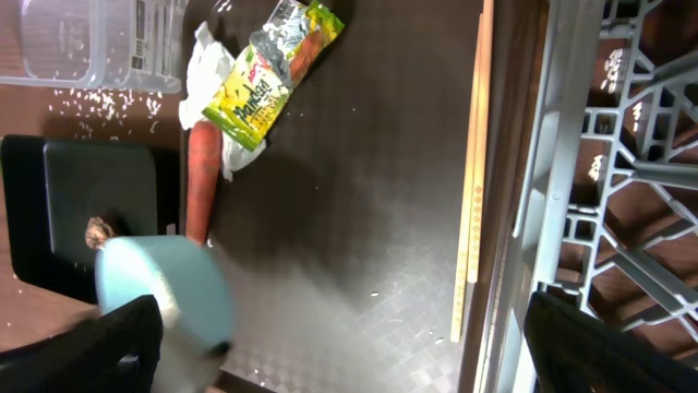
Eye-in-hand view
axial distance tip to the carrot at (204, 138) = 0.241m
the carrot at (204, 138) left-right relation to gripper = left
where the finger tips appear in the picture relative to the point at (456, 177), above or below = below
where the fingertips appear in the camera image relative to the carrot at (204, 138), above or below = below
